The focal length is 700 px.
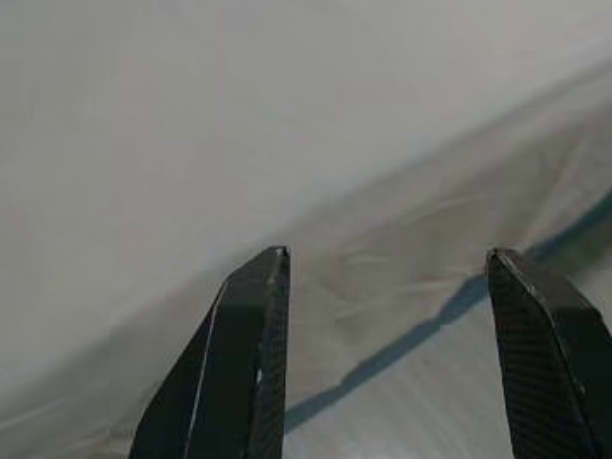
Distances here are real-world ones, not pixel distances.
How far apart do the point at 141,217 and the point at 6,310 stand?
0.09 metres

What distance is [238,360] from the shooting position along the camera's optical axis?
0.270ft

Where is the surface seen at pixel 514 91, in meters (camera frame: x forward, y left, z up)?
(0.498, -0.151, 0.099)

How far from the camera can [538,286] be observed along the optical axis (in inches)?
3.70

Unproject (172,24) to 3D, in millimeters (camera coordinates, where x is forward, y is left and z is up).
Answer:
(478, 91, 141)

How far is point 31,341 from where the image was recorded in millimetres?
364

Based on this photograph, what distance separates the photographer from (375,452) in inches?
31.65

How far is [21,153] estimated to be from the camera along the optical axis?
1.355 ft

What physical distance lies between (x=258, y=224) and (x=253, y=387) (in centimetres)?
33.9

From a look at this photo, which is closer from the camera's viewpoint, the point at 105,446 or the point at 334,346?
the point at 105,446

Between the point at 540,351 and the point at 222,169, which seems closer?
the point at 540,351

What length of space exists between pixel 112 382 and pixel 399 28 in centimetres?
31.4

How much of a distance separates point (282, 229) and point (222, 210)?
0.04m

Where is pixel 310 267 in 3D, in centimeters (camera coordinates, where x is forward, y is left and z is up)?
(46.3, -0.3, -2.5)

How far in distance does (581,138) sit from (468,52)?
5.43 inches

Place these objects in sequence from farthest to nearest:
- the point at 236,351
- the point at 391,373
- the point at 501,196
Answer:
the point at 391,373 > the point at 501,196 > the point at 236,351

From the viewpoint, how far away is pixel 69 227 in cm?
39.3

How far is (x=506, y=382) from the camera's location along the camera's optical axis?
10.1 cm

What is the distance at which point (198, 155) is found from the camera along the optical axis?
0.43 meters

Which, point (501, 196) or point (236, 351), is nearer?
point (236, 351)

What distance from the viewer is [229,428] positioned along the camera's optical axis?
2.93 inches

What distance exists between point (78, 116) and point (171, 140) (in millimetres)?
58

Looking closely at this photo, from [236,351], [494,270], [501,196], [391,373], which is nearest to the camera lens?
[236,351]
